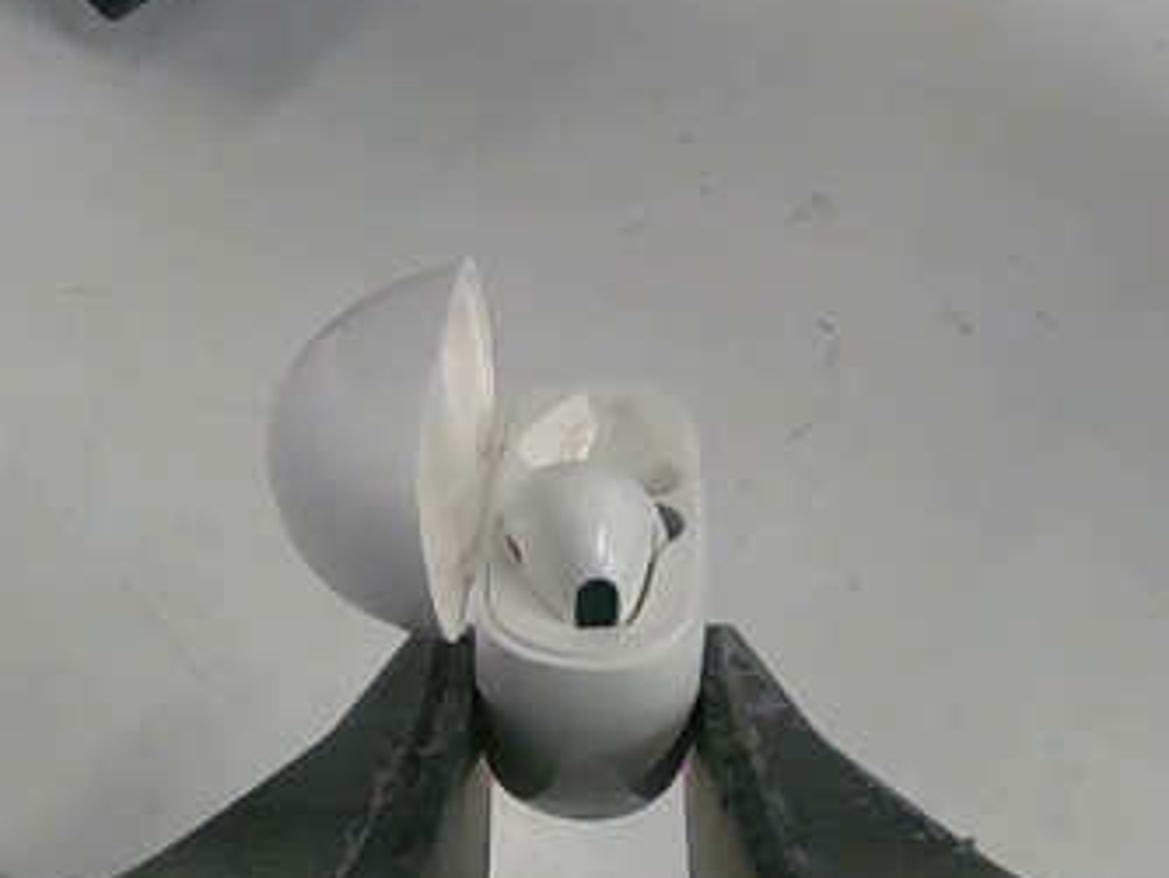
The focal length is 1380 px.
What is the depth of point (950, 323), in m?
0.361
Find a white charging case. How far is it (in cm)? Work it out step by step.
Location: (397, 459)
Edge pixels: (345, 315), (692, 708)
Apparent span = sqrt((692 - 345)**2 + (708 - 315)**2) = 524 px
Physical span ~ 4.6 cm
Distance from the camera = focal length * physical span / apparent span = 1380 * 4.6 / 524 = 12.1 cm
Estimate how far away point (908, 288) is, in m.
0.362
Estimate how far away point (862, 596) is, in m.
0.308
